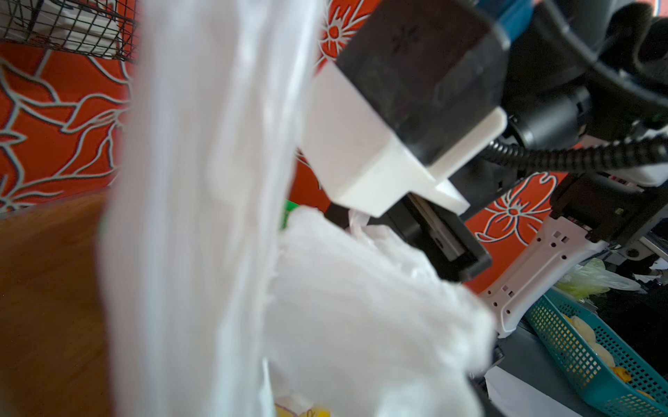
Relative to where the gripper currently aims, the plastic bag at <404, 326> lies 19mm right and 28mm up.
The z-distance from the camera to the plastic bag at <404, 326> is 66mm.
